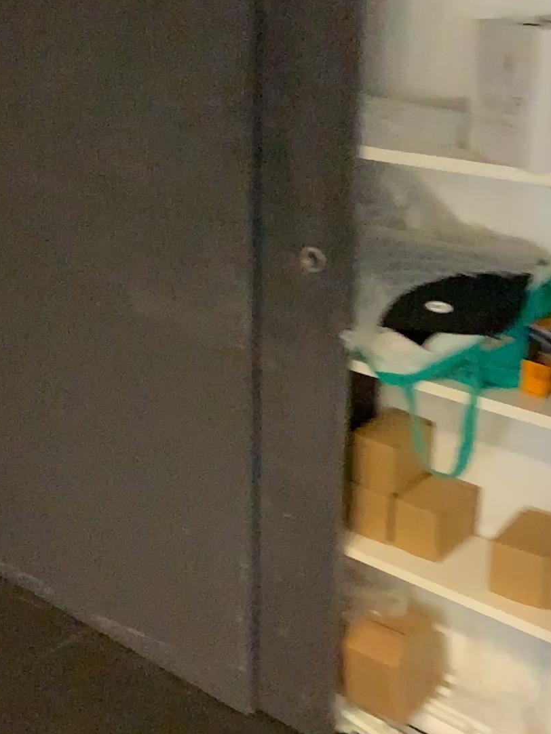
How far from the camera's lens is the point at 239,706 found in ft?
7.85

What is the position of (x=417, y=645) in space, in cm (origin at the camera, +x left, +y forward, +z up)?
(-29, 223, -57)

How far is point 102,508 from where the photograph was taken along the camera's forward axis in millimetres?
2514

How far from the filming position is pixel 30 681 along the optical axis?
8.15 ft

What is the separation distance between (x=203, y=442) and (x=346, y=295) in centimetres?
46

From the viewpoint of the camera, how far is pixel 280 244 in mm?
1972

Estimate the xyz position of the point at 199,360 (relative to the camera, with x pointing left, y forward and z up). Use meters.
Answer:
(0.15, 2.16, 0.01)

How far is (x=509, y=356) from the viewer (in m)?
1.85

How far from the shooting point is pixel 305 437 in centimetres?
209

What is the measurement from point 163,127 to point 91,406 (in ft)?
2.27

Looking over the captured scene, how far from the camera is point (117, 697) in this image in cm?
244

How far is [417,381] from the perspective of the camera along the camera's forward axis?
6.39 ft

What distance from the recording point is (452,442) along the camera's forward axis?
203 centimetres

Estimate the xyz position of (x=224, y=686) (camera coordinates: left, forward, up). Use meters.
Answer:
(0.11, 2.40, -0.70)

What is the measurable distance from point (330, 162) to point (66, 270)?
2.41 feet
